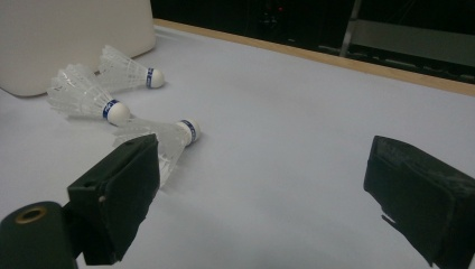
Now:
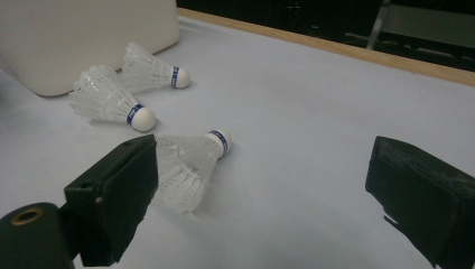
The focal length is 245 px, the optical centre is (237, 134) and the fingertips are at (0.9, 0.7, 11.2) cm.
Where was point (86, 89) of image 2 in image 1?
[63, 85]
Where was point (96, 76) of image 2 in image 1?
[73, 74]
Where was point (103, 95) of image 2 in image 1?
[80, 91]
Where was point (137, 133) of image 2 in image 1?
[113, 128]
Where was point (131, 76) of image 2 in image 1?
[107, 76]
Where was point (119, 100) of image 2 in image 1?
[95, 96]
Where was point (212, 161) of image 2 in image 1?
[180, 146]
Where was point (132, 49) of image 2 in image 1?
[108, 51]
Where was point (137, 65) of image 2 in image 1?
[113, 66]
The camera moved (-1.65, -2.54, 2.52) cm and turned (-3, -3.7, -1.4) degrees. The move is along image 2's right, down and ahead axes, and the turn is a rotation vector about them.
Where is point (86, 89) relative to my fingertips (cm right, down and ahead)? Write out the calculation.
Same point in image 1: (63, 85)
Lens distortion: small
Corrected for the turn = (63, 85) rotated by (3, 3.7, 1.4) degrees = (85, 70)
Shift in y = 70 - 89 = -19 px
Pixels from centre = 70 - 134 = -64 px
Depth = (focal length × move down - pixels from centre × move ahead) / shift = (245 × (-2.54) - (-64) × 2.52) / (-19) = (-622.3 - (-161.28)) / (-19) = -461.02 / (-19) = 24.3 cm
Right of the camera = (x - centre x) × depth / focal length = (86 - 237) × 24.3 / 245 = -15.0 cm
Down from the camera = (y - centre y) × depth / focal length = (89 - 134) × 24.3 / 245 = -4.5 cm
From the fingertips = (right, down, depth) - fingertips = (-15.0, -4.5, 24.3) - (0.9, 0.7, 11.2) = (-15.9, -5.2, 13.1) cm
Between the fingers? no
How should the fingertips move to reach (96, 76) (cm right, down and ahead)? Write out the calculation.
Same point in image 1: (73, 74)
Lens distortion: small
Corrected for the turn = (73, 74) rotated by (3, 3.7, 1.4) degrees = (94, 59)
Shift in y = 59 - 76 = -17 px
Pixels from centre = 59 - 134 = -75 px
Depth = (focal length × move down - pixels from centre × move ahead) / shift = (245 × (-2.54) - (-75) × 2.52) / (-17) = (-622.3 - (-189)) / (-17) = -433.3 / (-17) = 25.5 cm
Right of the camera = (x - centre x) × depth / focal length = (96 - 237) × 25.5 / 245 = -14.7 cm
Down from the camera = (y - centre y) × depth / focal length = (76 - 134) × 25.5 / 245 = -6.0 cm
From the fingertips = (right, down, depth) - fingertips = (-14.7, -6.0, 25.5) - (0.9, 0.7, 11.2) = (-15.6, -6.7, 14.3) cm
Between the fingers? no
